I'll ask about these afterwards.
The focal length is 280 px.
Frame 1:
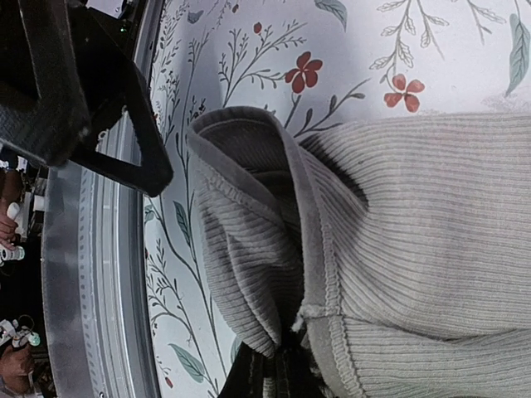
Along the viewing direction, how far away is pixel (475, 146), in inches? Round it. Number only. 3
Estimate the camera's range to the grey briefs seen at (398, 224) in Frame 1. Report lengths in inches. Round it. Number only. 3
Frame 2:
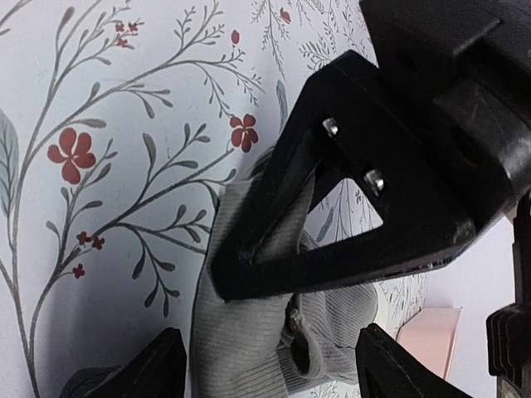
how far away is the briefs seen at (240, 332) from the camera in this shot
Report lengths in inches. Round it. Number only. 4
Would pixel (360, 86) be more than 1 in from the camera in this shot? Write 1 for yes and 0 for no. 1
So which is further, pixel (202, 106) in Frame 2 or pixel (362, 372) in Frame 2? pixel (202, 106) in Frame 2
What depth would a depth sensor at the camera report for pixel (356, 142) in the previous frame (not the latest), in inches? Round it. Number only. 3
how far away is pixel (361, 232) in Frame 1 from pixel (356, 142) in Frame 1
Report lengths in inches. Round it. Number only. 1
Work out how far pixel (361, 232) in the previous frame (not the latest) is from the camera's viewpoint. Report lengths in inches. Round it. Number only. 3
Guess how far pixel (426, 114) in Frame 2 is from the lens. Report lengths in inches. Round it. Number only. 2
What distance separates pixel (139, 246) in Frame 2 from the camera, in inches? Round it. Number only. 3
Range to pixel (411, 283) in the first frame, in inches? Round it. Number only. 3
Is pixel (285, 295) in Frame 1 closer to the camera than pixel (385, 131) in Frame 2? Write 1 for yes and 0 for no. 0
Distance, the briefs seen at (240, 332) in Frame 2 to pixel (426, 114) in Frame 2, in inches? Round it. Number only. 4
